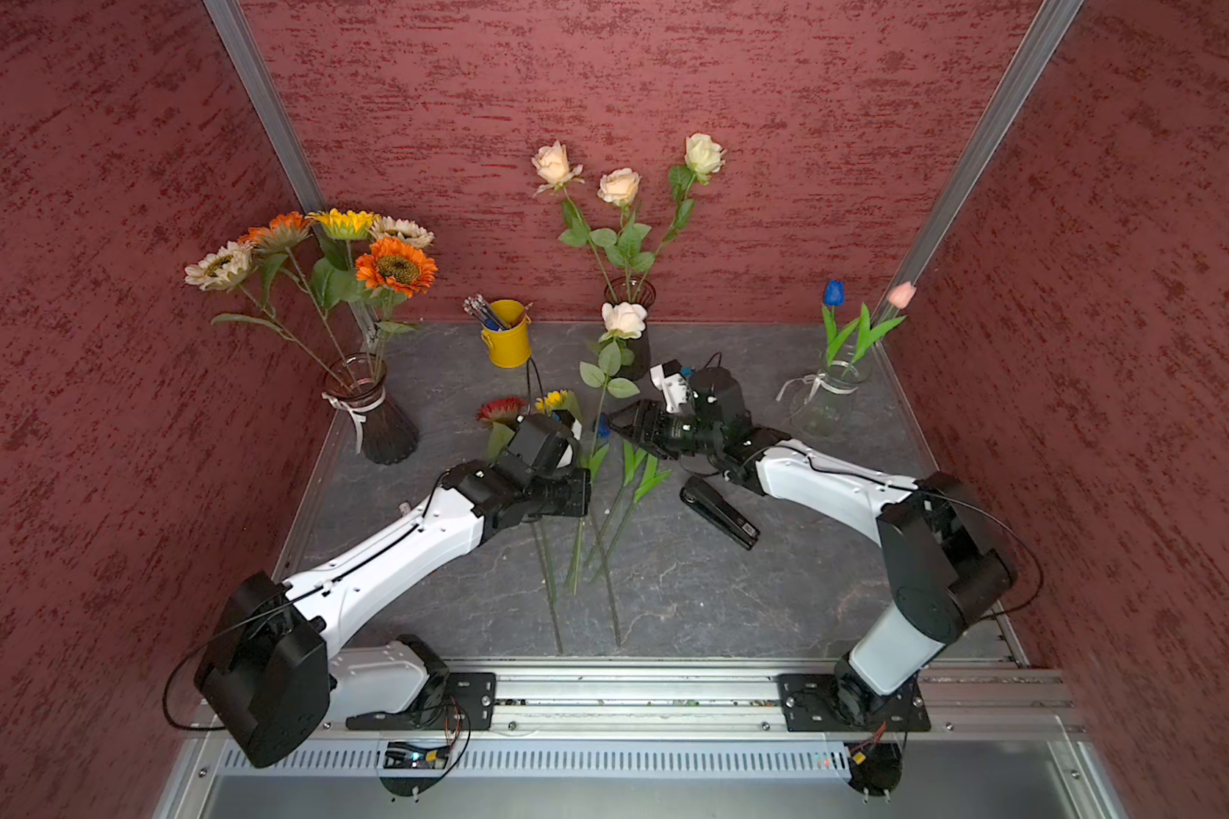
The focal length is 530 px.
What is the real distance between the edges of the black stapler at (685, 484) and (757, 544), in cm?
15.2
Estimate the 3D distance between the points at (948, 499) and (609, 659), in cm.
55.0
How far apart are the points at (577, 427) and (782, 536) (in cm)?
42.6
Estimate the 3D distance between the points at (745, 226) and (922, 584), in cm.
76.6
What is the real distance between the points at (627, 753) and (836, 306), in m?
0.75
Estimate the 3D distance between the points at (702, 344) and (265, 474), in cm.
87.5
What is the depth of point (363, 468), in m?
0.99
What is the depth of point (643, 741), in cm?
74.8
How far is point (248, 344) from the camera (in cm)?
84.7
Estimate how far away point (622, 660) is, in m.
0.81
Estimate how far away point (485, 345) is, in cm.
110.9
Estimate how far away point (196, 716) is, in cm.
74.4
